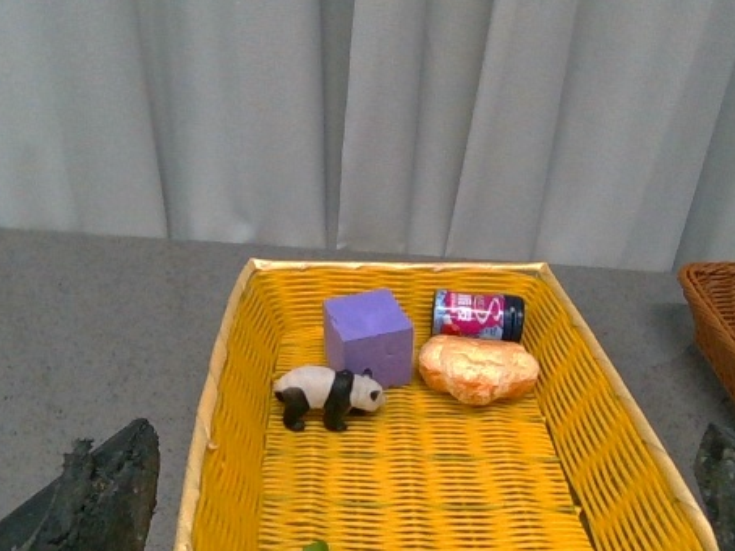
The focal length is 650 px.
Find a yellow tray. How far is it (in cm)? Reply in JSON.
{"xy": [548, 499], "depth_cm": 43.6}
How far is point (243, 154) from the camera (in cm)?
68.8
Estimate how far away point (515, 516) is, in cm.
42.4
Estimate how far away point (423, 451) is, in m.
0.473
